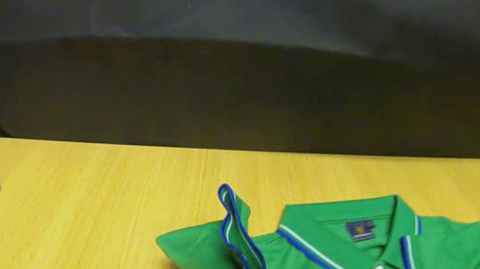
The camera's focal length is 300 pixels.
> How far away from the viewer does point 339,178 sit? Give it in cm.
It's about 36.4 centimeters away.
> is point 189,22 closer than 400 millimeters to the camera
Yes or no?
yes
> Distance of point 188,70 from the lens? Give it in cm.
I'd say 31.0 centimeters.
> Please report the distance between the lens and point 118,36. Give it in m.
That's 0.278 meters.
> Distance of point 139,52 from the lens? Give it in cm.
It's about 29.5 centimeters away.
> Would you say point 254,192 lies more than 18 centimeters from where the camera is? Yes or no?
yes
